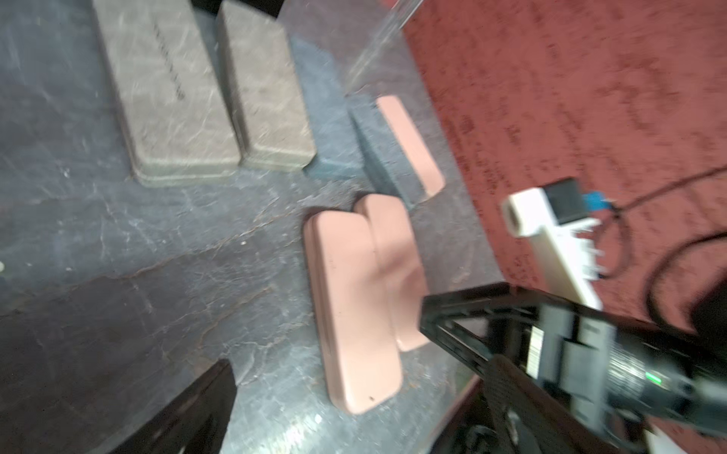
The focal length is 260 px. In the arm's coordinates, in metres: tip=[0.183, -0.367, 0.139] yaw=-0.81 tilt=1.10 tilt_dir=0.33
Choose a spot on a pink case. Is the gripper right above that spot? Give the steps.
Pink case: at (382, 209)
Going straight down, the gripper lands at: (244, 367)
Gap right in the picture ~ 0.117 m
Gap up in the picture ~ 0.155 m
Picture right, in the arm's axes = (cos(yaw), sin(yaw)) = (cos(-0.81), sin(-0.81)) = (0.689, -0.724)
Picture up, in the arm's axes = (-sin(yaw), cos(yaw)) = (0.724, 0.689)
Move = gap right * picture right + gap up * picture up = 0.117 * (0.689, -0.724) + 0.155 * (0.724, 0.689) = (0.193, 0.022) m
Goal = tip + move = (0.183, -0.367) + (0.193, 0.022) = (0.376, -0.345) m
Length of the move = sqrt(0.193**2 + 0.022**2) = 0.194 m
Lined up (within 0.02 m)? 0.194 >= 0.02, so no
